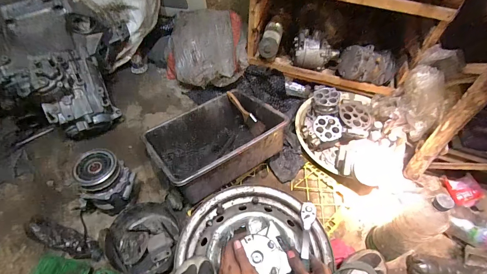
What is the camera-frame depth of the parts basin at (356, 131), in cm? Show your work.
Edge pixels: (297, 136), (406, 136)
True size across the line of sight ≈ 38.7 cm
Apparent size = 406 - 297 = 109 px
Focal length ≈ 270 px
Distance from the camera = focal length × true size / apparent size = 270 × 38.7 / 109 = 95.9 cm
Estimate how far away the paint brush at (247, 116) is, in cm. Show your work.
Edge pixels: (226, 92), (265, 131)
True size across the line of sight ≈ 19.6 cm
Apparent size = √((265 - 226)² + (131 - 92)²) = 55 px
Distance from the camera = focal length × true size / apparent size = 270 × 19.6 / 55 = 96.2 cm
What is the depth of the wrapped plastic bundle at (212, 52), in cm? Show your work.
Edge pixels: (166, 51), (246, 51)
True size across the line of sight ≈ 33.3 cm
Apparent size = 246 - 166 = 80 px
Distance from the camera = focal length × true size / apparent size = 270 × 33.3 / 80 = 112.4 cm
